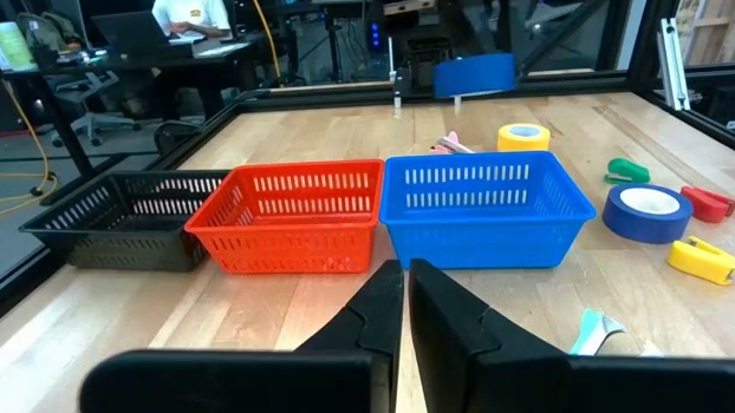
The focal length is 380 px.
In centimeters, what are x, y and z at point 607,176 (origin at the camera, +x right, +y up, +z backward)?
(26.1, 3.3, -41.3)

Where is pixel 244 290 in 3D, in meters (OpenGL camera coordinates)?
(-0.102, -0.070, -0.315)

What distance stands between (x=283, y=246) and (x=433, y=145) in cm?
30.7

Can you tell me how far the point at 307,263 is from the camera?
0.31 meters

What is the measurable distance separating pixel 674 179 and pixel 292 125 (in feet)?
1.77

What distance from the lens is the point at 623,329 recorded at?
23.4 centimetres

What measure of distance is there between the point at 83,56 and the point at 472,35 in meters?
2.54

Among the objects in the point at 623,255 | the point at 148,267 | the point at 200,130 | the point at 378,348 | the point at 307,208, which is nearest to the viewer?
the point at 378,348

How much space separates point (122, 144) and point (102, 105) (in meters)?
0.64

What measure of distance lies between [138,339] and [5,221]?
2.79 m

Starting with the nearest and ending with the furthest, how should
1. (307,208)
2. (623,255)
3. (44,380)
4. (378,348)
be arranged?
(378,348)
(44,380)
(623,255)
(307,208)

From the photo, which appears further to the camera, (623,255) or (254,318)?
(623,255)

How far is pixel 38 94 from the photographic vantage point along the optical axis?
7.807 ft

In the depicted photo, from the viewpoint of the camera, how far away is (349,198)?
39.0cm

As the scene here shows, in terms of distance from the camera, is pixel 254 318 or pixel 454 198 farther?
pixel 454 198

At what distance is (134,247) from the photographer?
12.67 inches

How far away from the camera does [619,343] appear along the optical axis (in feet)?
0.80

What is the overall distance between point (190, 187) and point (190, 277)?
11.4cm

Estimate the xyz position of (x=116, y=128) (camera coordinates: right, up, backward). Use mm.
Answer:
(-2311, 722, -3491)

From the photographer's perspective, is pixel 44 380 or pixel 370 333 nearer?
pixel 370 333

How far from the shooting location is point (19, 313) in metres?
0.31

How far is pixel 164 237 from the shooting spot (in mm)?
311

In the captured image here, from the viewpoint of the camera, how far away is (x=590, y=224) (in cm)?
35.2
